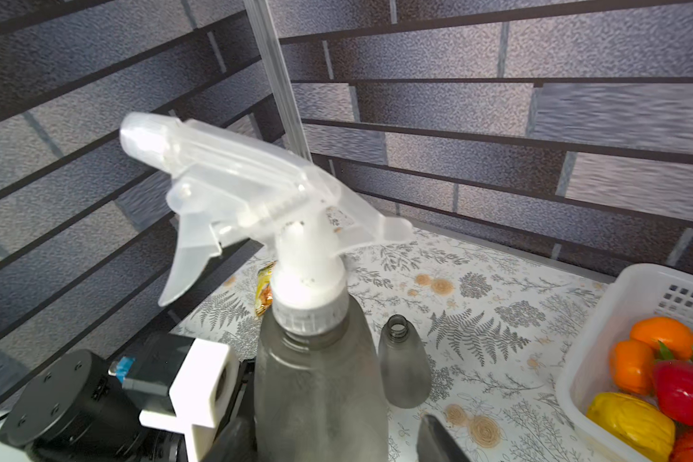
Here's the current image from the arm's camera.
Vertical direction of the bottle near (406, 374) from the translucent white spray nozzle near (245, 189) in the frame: down
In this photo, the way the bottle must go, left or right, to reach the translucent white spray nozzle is left.
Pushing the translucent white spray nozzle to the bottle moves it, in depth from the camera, farther
